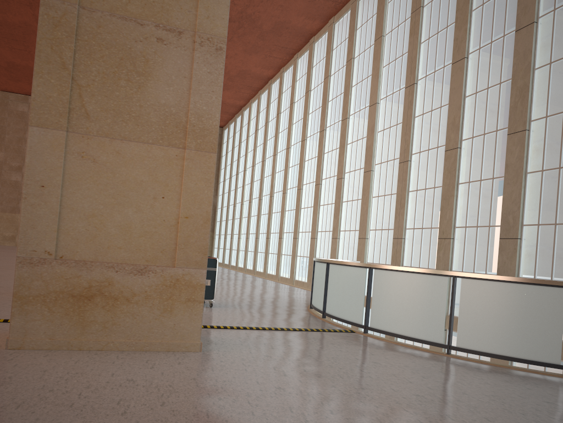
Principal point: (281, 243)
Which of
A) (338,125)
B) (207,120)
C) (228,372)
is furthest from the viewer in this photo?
(338,125)

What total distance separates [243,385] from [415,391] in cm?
254

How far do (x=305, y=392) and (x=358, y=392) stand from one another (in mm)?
789

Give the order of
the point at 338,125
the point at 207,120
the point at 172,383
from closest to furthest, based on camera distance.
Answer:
the point at 172,383 < the point at 207,120 < the point at 338,125

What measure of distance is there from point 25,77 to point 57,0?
48908 millimetres

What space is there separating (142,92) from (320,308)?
882 cm

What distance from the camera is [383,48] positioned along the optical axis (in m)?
25.2

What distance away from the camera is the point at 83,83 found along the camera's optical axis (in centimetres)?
797

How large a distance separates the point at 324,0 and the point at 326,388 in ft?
92.9

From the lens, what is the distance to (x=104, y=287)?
8.07 meters

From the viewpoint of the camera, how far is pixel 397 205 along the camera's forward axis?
22382mm

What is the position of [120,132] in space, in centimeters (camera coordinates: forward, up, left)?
(816, 186, 271)

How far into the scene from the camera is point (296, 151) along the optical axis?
36.4 m

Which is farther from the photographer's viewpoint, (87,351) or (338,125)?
(338,125)

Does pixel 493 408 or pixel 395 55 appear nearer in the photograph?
pixel 493 408

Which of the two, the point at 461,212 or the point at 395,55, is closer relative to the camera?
the point at 461,212

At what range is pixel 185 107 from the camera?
851cm

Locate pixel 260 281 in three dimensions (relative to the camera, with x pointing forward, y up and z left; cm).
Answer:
(2991, -232, 127)

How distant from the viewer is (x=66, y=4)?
7.84 metres

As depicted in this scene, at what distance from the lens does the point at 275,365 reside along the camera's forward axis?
801 cm

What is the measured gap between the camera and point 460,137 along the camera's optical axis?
18736mm

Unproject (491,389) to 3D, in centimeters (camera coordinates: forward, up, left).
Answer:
(768, -230, -332)

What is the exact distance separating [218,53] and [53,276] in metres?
4.74
